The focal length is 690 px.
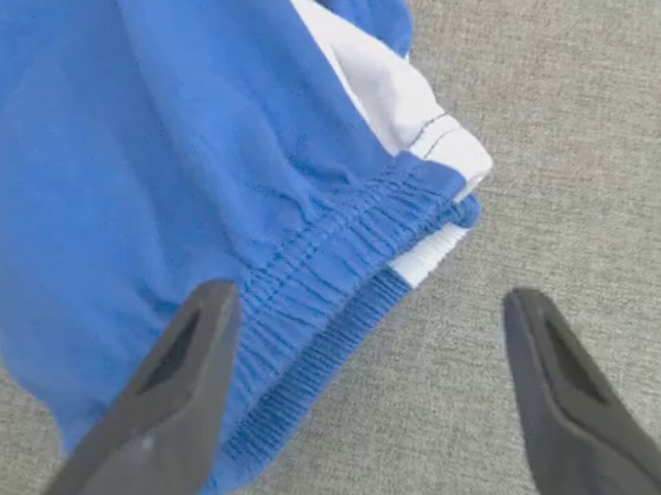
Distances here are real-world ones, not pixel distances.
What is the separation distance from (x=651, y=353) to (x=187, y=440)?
12.9cm

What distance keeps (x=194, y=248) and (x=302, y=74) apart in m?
0.048

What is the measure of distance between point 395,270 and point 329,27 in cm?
6.1

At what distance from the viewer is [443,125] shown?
158 millimetres

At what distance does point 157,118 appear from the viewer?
162 millimetres

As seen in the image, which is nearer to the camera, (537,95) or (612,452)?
(612,452)

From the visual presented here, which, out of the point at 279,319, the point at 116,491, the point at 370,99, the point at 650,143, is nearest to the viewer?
the point at 116,491

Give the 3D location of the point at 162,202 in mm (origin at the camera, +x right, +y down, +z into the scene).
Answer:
(-38, -10, 157)

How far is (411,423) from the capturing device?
17.2 cm

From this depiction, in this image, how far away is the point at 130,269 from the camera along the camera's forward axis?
15.2 cm

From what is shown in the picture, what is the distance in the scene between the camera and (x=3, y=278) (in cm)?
15.7

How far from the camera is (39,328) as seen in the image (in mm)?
153

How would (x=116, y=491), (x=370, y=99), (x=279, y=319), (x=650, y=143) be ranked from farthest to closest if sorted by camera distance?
(x=650, y=143), (x=370, y=99), (x=279, y=319), (x=116, y=491)

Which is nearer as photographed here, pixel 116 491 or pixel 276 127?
pixel 116 491

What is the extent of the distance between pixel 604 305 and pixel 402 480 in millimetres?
67

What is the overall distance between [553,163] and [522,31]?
0.143 ft

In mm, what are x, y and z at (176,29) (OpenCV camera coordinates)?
(-37, -52, 164)

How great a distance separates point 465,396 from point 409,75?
0.080m

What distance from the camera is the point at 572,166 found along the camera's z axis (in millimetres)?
185

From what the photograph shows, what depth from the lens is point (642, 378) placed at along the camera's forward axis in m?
0.167

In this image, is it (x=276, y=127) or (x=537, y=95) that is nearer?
(x=276, y=127)

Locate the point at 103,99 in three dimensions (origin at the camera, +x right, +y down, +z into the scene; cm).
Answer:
(-5.5, -3.6, 16.9)

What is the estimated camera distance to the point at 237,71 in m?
0.164
